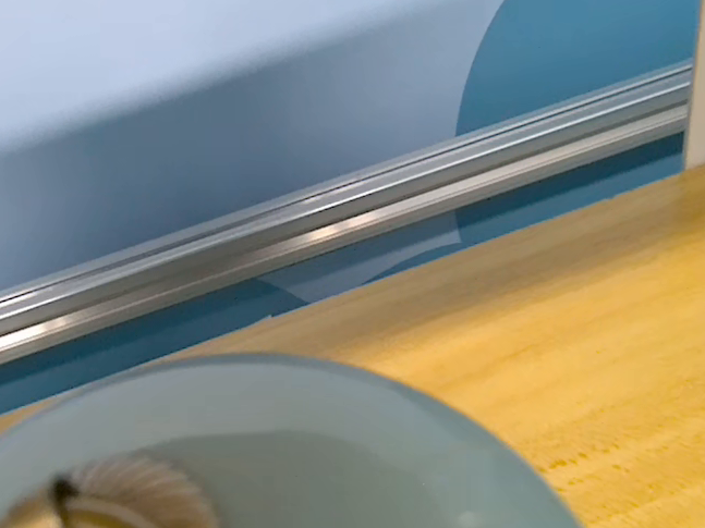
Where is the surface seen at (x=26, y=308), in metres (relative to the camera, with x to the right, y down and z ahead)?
(-0.182, 0.024, 0.379)

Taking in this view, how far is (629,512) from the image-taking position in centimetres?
17.4

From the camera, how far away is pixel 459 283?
242mm

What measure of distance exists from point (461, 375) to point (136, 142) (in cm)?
28.3

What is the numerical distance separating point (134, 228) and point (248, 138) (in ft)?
0.293

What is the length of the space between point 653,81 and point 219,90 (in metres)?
0.273

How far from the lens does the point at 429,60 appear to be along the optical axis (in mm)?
478

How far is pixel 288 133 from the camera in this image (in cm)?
46.0

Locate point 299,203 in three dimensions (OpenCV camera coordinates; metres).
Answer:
(-0.036, -0.034, 0.449)

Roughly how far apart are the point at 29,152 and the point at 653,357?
33.7 centimetres

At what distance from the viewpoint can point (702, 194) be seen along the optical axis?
0.849 feet

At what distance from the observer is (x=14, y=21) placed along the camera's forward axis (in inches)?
14.42

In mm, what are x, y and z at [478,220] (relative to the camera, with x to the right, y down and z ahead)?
(77, -26, 513)

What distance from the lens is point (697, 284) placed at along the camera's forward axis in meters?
0.225

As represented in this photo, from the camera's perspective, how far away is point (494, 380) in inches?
8.12

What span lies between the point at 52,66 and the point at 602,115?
0.336m

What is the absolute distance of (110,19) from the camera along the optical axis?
1.269ft

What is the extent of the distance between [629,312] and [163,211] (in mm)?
304
